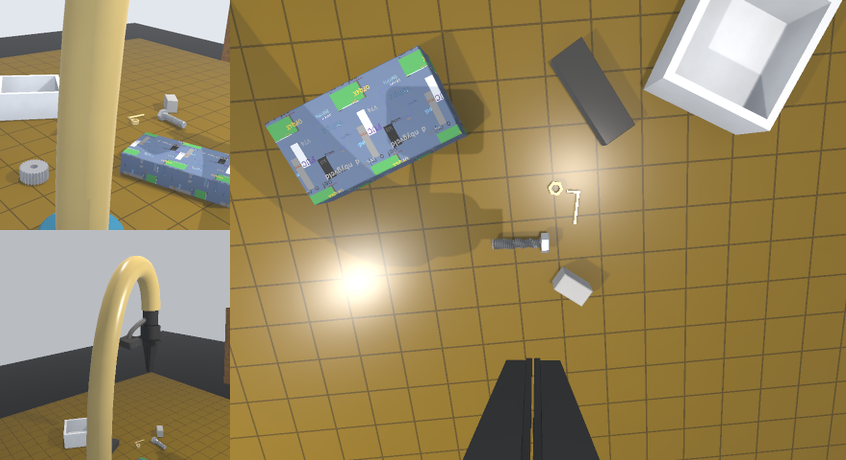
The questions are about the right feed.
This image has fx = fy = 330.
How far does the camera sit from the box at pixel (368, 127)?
11.6 inches from the camera.
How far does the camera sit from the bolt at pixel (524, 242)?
13.4 inches from the camera.
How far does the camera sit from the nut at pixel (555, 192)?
13.3 inches from the camera.
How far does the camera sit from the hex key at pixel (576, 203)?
13.5 inches from the camera.
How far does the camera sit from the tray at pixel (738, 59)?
12.5 inches from the camera.
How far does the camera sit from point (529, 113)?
12.8 inches from the camera.
